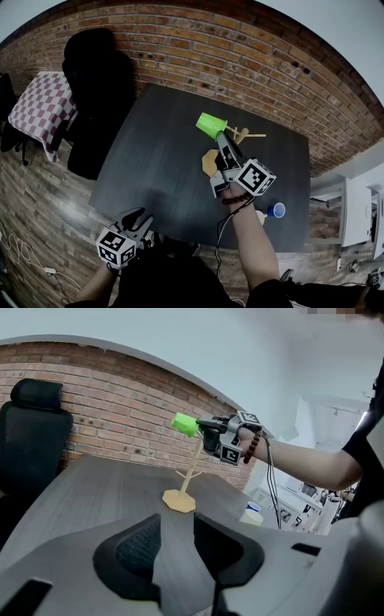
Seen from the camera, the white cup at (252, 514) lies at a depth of 45 cm.
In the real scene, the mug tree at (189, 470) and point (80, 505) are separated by 43 cm, point to point.
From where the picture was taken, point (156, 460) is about 85 cm away.
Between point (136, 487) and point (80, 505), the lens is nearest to point (80, 505).
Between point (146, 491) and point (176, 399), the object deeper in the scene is point (176, 399).
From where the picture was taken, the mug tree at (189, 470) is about 49 cm away.
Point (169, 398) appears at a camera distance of 74 cm.
